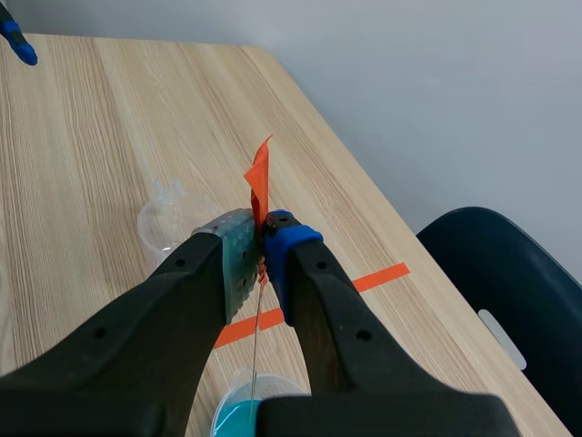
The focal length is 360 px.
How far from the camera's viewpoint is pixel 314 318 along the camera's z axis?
0.080 meters

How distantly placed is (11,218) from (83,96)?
0.262 meters

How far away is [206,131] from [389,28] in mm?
506

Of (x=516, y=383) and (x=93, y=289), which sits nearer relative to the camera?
(x=93, y=289)

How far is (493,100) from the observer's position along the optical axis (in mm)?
889

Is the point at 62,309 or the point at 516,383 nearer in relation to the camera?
the point at 62,309

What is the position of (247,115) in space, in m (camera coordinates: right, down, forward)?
(-0.095, -0.197, 0.694)

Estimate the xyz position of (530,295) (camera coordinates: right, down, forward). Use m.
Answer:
(0.367, 0.124, 0.550)

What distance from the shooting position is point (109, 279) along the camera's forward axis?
41.1cm

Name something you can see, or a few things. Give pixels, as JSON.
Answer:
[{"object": "orange plastic clip", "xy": [258, 187]}]

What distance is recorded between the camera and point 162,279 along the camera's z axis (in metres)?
0.080

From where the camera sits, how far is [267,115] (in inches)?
28.13

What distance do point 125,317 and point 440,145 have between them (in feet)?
3.501

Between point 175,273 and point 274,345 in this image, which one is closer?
point 175,273

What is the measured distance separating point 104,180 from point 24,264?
0.494 ft

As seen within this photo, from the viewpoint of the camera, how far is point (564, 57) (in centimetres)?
78.8

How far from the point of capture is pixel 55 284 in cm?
38.9

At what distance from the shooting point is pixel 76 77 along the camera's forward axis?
61.2cm
